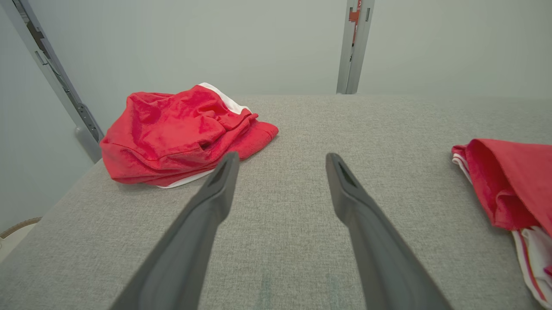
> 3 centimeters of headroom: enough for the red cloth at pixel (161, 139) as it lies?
nope
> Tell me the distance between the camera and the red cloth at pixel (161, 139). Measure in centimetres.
22.6
